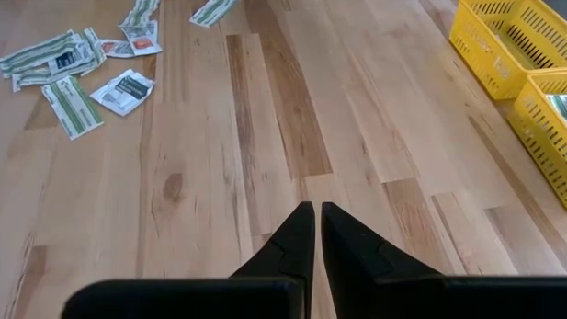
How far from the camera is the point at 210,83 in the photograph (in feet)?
1.154

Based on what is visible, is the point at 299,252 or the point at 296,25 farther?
the point at 296,25

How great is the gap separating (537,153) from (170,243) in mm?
374

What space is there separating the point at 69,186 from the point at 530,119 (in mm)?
463

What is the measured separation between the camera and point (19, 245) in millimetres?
244

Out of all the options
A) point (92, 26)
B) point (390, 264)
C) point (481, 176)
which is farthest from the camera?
point (92, 26)

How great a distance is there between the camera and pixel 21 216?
0.257m

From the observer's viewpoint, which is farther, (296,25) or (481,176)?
(296,25)

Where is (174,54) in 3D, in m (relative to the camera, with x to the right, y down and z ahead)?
(-0.137, -0.131, 0.376)

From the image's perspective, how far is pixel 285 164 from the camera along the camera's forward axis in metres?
0.297

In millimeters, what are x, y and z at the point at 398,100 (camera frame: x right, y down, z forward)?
(138, -70, 351)

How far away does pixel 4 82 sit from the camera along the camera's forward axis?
0.337 m

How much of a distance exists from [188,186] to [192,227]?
41mm

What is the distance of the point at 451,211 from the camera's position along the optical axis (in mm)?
275

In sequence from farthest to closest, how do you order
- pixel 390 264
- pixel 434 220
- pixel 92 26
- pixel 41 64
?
1. pixel 92 26
2. pixel 41 64
3. pixel 434 220
4. pixel 390 264

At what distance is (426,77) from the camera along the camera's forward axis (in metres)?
0.375

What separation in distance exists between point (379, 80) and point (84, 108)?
1.114 ft

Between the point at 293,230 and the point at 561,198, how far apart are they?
1.111ft

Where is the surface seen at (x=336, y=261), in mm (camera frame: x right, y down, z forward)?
(15, 28, 81)

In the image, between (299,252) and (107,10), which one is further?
(107,10)

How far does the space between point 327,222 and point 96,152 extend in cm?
28.6

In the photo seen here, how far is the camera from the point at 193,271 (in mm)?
239

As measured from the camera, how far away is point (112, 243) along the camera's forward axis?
0.815ft
